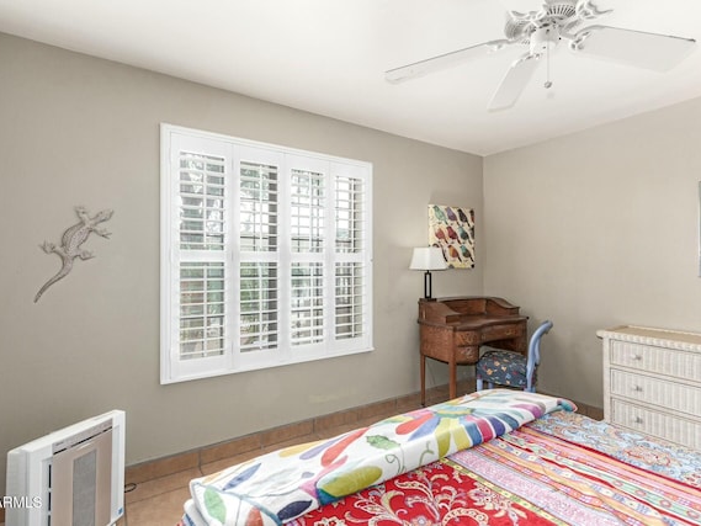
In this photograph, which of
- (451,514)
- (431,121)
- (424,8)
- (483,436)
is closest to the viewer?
(451,514)

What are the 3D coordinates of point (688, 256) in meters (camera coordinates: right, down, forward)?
(2.43, -0.04, 2.84)

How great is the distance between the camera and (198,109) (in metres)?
2.55

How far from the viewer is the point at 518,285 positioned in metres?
3.94

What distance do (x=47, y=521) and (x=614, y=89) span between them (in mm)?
3923

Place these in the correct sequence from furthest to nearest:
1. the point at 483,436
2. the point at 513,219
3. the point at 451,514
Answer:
1. the point at 513,219
2. the point at 483,436
3. the point at 451,514

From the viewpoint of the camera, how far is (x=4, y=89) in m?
1.99

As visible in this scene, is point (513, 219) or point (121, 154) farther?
point (513, 219)

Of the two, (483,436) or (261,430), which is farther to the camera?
(261,430)

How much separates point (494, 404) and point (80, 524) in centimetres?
192

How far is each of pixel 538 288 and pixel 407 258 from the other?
1327 millimetres

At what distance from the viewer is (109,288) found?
225cm

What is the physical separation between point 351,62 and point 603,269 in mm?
2648

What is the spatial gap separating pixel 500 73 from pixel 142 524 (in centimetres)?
323

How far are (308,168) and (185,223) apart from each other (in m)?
1.01

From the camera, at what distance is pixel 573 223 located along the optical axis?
3.50 metres

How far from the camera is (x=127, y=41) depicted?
2.07 m

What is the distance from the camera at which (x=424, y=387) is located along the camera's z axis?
140 inches

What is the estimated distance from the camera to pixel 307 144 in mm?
3012

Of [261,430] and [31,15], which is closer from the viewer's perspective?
[31,15]

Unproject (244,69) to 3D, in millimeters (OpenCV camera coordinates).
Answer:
(-640, -1169, 2366)

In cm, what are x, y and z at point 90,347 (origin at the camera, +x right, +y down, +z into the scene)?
(-146, 48, 220)

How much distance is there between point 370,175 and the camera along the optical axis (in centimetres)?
336
